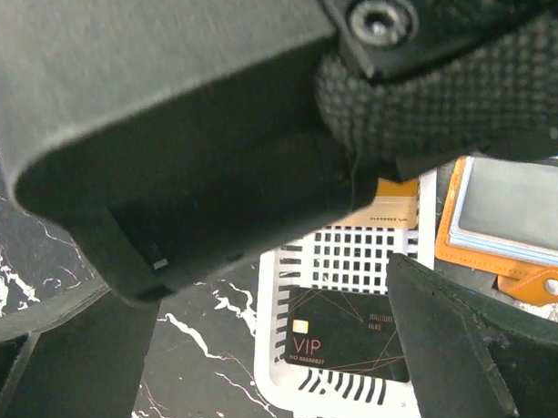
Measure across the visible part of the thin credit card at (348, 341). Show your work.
Real span ≈ 5.3 cm
Edges: (346, 372), (353, 293)
Span in the image = √((353 - 346)² + (372 - 293)²) = 79 px
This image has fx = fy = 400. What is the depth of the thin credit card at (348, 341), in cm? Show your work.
Depth = focal length × real span / span in the image = 400 × 5.3 / 79 = 26.8 cm
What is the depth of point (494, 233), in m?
0.25
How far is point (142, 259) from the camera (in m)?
0.07
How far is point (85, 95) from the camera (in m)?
0.04
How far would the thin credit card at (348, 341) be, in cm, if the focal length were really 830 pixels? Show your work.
Depth = focal length × real span / span in the image = 830 × 5.3 / 79 = 55.7 cm
